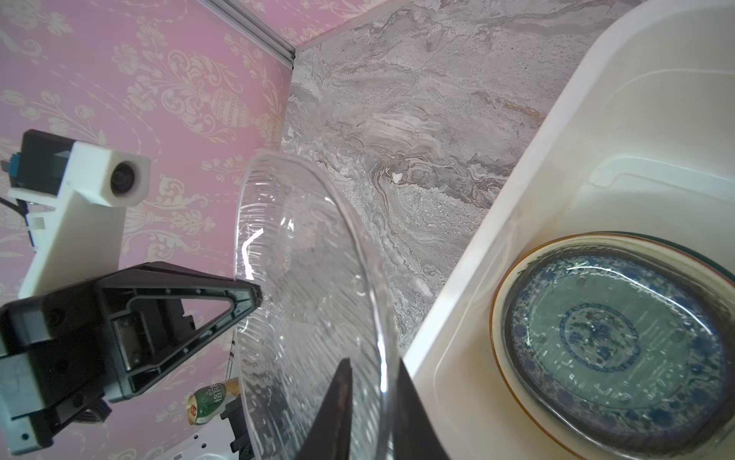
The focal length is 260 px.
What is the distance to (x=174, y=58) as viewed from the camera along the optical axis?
1.809 ft

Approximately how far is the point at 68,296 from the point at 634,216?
17.71 inches

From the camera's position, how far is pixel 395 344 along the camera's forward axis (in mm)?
87

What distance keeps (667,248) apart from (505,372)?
162mm

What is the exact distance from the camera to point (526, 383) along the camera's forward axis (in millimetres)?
248

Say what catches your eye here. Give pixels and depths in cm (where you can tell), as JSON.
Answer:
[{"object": "bin", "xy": [516, 239]}, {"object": "teal patterned plate", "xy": [608, 330], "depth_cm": 22.9}, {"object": "green can", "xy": [211, 402], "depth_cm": 55.2}]

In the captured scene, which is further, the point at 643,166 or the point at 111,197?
the point at 643,166

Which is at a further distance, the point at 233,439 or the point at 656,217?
the point at 233,439

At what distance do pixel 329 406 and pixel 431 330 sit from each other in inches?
5.74

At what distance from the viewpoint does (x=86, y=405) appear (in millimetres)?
136

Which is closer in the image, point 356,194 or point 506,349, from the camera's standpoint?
point 506,349

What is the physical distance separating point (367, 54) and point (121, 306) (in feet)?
1.813

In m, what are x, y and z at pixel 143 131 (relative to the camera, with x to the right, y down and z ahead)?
(-0.458, -0.178, 0.525)

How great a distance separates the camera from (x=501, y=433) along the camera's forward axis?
0.243 meters

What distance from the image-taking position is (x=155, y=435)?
0.599 m

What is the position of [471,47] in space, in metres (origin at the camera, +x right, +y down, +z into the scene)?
(0.161, -0.255, 0.397)

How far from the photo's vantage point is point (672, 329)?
205 mm

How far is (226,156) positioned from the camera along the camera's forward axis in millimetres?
654
